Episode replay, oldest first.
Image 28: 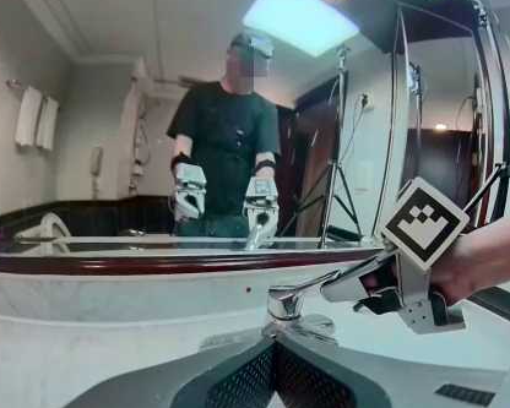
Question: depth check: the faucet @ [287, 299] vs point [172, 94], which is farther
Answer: I'd go with point [172, 94].

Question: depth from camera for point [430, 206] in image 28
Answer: About 12.5 cm from the camera.

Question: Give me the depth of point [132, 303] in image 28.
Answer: It's 26.5 cm away.

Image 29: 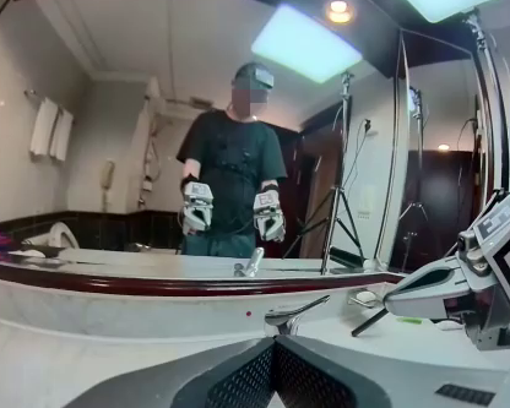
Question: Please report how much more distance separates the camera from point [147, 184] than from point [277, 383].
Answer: Around 195.2 cm, I think.

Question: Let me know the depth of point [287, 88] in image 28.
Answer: Looks like 180.6 cm.

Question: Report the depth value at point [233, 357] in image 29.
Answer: 7.0 cm.

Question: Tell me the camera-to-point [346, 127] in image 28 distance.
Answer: The depth is 111.4 cm.

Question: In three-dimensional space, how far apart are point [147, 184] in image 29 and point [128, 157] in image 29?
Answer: Looks like 57.6 cm.

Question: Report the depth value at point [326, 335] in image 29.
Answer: That's 34.7 cm.

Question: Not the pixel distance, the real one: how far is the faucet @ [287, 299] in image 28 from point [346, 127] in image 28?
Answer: Straight line: 121.4 cm.

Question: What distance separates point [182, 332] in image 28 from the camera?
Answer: The camera is 26.5 cm from point [182, 332] in image 28.

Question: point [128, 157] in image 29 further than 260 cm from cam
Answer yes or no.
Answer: no

